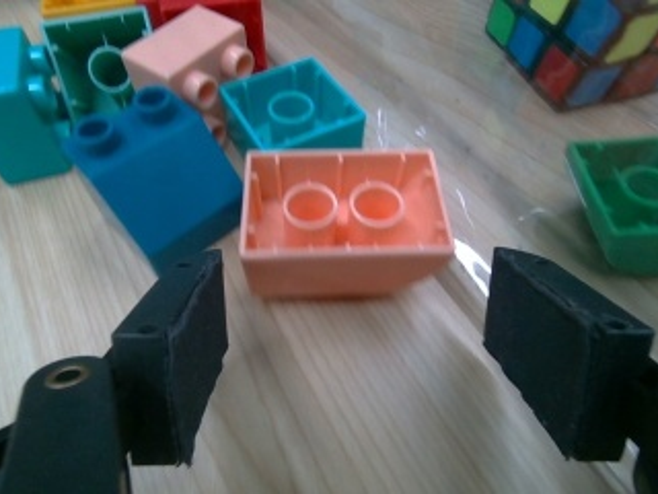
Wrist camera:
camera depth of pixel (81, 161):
10.5 cm
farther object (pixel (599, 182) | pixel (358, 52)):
pixel (358, 52)
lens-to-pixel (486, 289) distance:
12.2 cm
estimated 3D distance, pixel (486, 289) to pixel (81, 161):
10.8 cm
